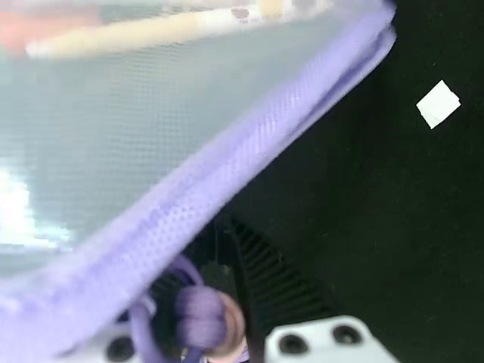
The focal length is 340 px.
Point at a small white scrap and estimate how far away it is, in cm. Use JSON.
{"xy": [439, 103], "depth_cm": 23.2}
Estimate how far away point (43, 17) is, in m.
0.22
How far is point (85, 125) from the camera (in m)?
0.16
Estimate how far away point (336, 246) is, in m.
0.26
